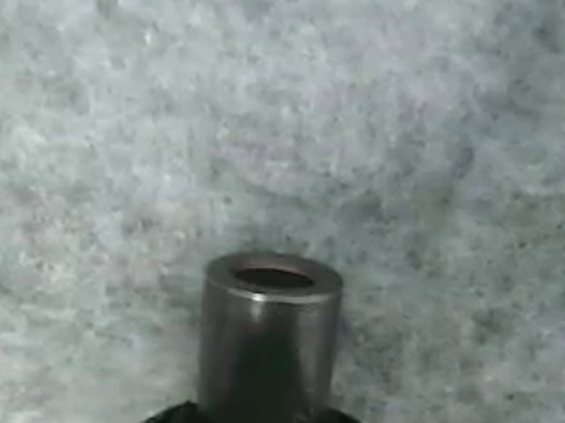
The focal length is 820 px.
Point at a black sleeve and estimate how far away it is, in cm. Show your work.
Pixel: (265, 374)
Opposite edges: (198, 385), (329, 394)
Size in pixels = √((329 - 198)² + (394 - 385)²) = 131 px
Actual size ≈ 1.8 cm
Distance from the camera = focal length · actual size / size in pixels = 820 · 1.8 / 131 = 11.3 cm
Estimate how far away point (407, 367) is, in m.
0.126
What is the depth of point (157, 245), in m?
0.122
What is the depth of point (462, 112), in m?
0.119
